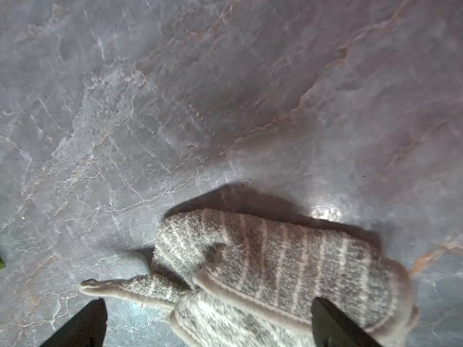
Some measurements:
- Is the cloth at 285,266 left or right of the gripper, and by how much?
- 4.6 cm to the right
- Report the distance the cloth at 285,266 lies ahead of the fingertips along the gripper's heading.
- 3.4 cm
